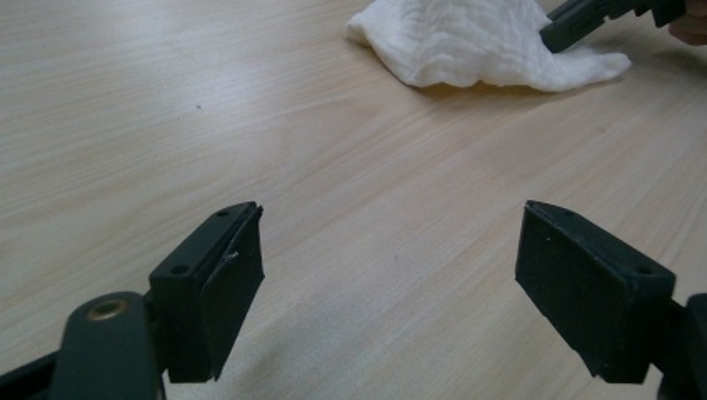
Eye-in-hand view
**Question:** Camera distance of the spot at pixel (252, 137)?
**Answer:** 193 millimeters

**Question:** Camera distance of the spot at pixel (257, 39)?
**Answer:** 252 millimeters

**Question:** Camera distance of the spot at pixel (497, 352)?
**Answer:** 138 millimeters

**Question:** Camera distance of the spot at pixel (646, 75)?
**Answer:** 284 millimeters

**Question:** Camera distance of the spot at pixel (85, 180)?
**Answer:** 164 millimeters

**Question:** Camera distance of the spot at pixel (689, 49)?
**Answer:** 323 millimeters

